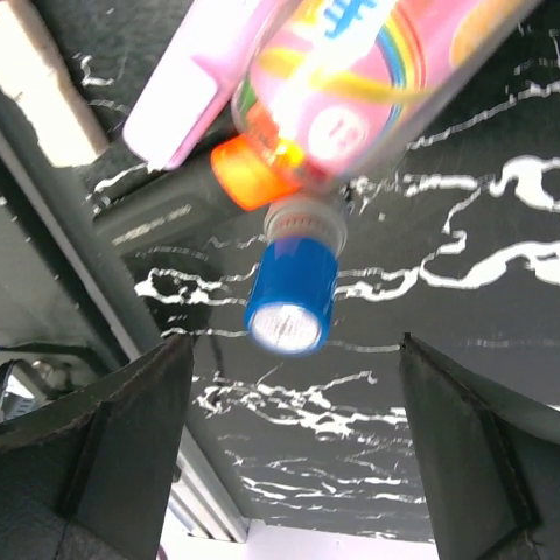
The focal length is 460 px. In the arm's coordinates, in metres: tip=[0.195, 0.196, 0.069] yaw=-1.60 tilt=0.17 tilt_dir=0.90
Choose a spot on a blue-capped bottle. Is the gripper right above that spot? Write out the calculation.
Blue-capped bottle: pixel (291, 292)
Going straight down, the gripper lands at: (292, 344)
Error right in the image ≈ -0.001 m
Error up in the image ≈ 0.020 m
Image right, in the arm's axes = (cos(yaw), sin(yaw)) = (cos(-1.60), sin(-1.60)) = (-0.029, -1.000)
Image up, in the arm's axes = (-sin(yaw), cos(yaw)) = (1.000, -0.029)
Move = error right × image right + error up × image up = -0.001 × (-0.029, -1.000) + 0.020 × (1.000, -0.029) = (0.020, 0.000) m
Goal = tip + move = (0.195, 0.196) + (0.020, 0.000) = (0.215, 0.196) m
Distance to move = √(0.020² + 0.000²) = 0.02000 m
Lined up (within 0.02 m)? 0.02000 ≥ 0.02, so no
